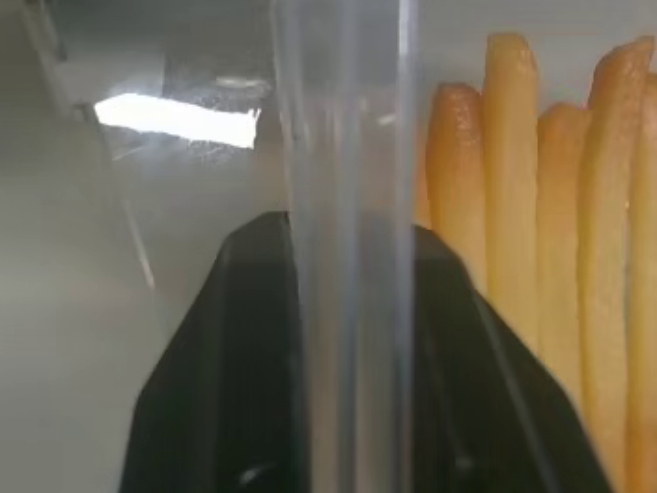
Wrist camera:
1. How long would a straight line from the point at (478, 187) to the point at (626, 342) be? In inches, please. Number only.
1.5
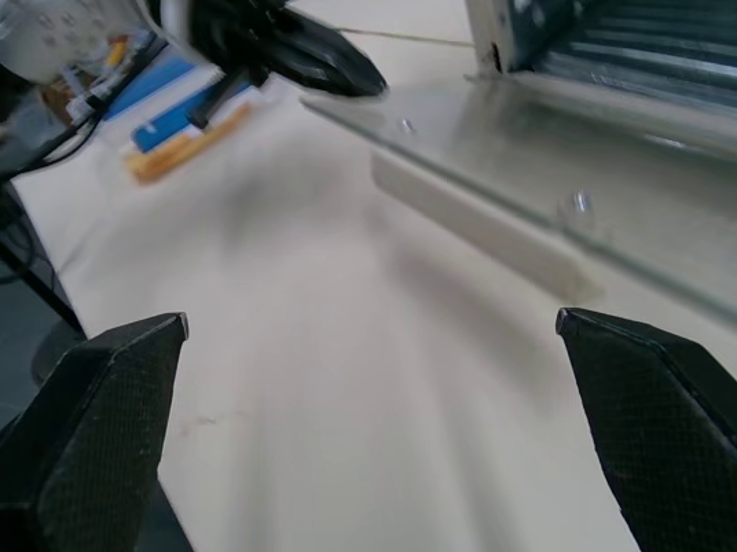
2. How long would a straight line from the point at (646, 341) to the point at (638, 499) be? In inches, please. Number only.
0.9
